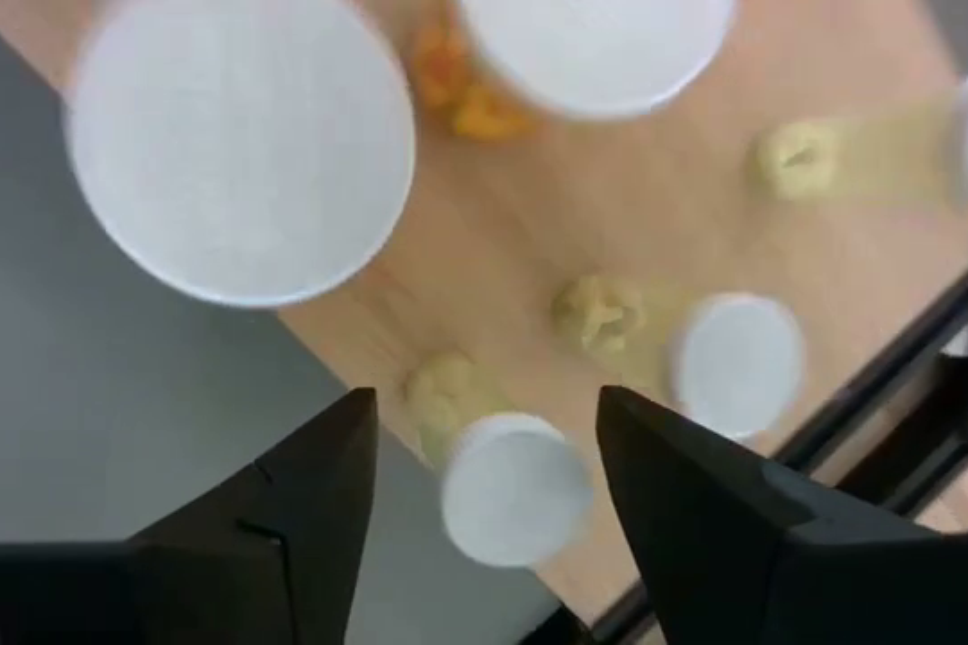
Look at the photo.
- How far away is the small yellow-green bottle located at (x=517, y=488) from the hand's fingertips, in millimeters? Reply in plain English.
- The Euclidean distance from the gripper fingertips to the small yellow-green bottle located at (x=517, y=488) is 19 millimeters.
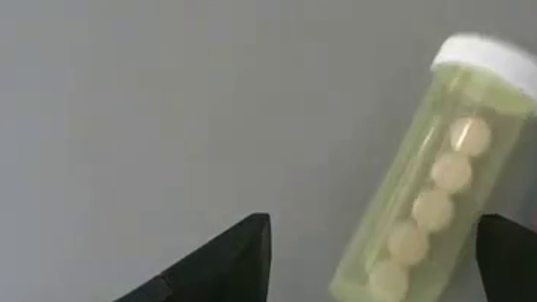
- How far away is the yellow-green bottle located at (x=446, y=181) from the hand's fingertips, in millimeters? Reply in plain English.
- The Euclidean distance from the gripper fingertips to the yellow-green bottle located at (x=446, y=181) is 20 millimeters.
